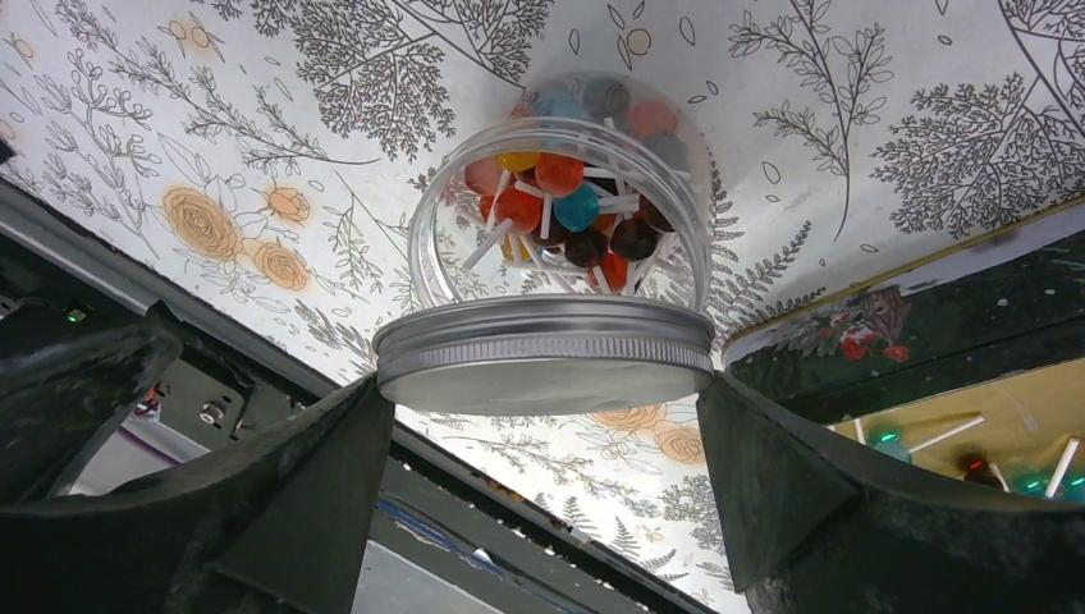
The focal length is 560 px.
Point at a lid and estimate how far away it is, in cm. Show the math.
Pixel: (543, 365)
Edges: (379, 354), (709, 354)
Size in pixels = 709 - 379 = 330 px
Physical size: about 7.2 cm
Distance from the camera = focal length * physical size / size in pixels = 560 * 7.2 / 330 = 12.2 cm
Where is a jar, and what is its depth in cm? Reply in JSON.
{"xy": [564, 192], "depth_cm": 15.9}
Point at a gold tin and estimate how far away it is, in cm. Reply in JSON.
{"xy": [921, 441], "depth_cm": 22.3}
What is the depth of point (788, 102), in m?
0.16
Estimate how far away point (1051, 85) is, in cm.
14.5
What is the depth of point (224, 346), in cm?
32.0
